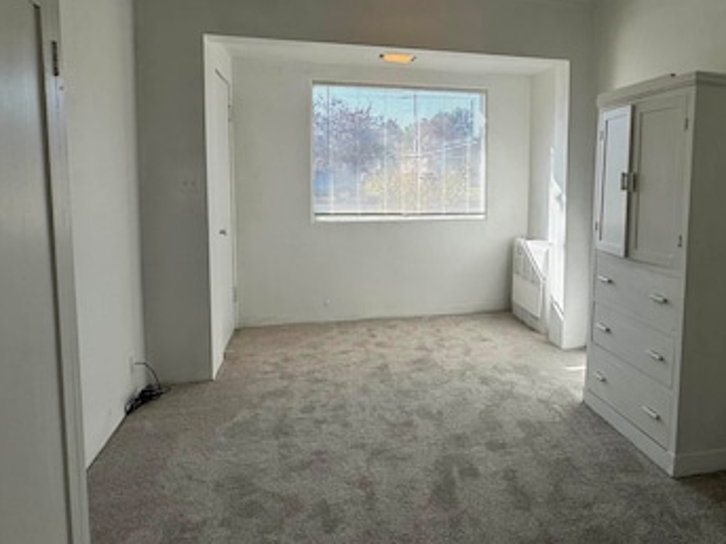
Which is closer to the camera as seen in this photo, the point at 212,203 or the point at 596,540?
the point at 596,540

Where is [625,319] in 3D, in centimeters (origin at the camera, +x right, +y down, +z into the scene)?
(139, 25, 281)

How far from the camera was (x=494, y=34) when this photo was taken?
3.68 meters

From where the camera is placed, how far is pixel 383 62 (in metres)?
4.60

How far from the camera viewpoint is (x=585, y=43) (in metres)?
3.77

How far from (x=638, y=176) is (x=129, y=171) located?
2813 millimetres

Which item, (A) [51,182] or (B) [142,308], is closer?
(A) [51,182]

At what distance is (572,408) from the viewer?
3.21 m

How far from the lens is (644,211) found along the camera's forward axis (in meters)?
2.60

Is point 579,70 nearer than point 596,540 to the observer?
No

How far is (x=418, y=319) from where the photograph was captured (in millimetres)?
5179

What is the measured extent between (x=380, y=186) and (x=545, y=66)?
1.78m

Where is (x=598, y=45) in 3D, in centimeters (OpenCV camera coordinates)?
(172, -166, 372)

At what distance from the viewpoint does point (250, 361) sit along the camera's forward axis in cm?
429

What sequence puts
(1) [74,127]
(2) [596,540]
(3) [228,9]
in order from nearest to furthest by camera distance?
(2) [596,540] → (1) [74,127] → (3) [228,9]

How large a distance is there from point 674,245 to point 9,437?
2428mm

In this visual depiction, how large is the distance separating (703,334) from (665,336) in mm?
169

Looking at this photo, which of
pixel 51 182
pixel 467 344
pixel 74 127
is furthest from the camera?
pixel 467 344

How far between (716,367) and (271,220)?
3.65 metres

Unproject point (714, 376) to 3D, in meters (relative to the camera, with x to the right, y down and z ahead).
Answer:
(1.61, 0.48, 2.40)

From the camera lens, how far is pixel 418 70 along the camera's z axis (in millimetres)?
4782

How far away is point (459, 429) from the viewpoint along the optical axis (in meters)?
3.04

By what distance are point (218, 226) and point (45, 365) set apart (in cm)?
302
